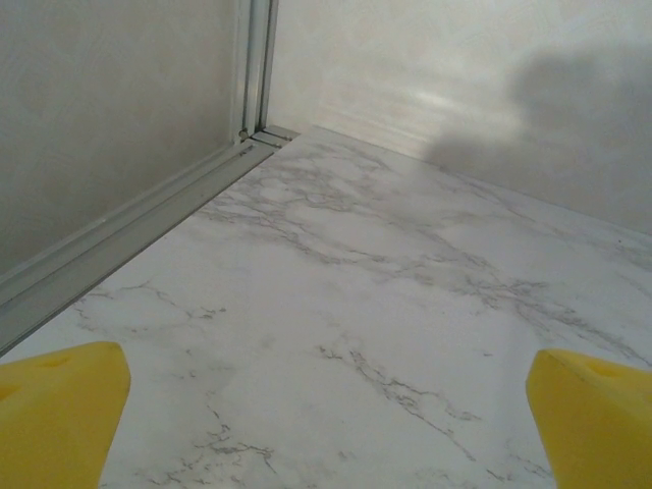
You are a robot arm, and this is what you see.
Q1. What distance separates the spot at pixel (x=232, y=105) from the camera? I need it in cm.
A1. 49.9 cm

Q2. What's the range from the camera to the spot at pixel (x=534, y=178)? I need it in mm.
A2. 455 mm

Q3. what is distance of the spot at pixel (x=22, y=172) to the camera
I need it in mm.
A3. 277 mm

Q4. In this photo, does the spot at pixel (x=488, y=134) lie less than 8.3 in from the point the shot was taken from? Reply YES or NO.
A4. NO

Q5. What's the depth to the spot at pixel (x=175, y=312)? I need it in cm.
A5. 24.1 cm

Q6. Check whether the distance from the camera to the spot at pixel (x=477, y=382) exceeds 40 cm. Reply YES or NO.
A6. NO

